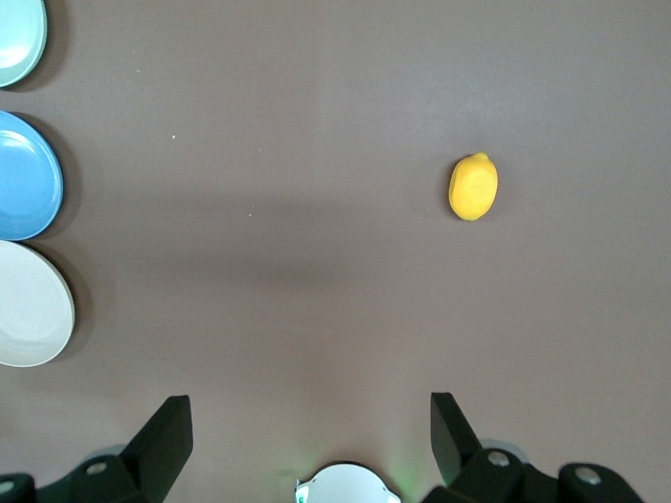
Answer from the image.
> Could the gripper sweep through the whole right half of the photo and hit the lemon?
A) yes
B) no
A
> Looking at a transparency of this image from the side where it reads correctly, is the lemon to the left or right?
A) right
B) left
A
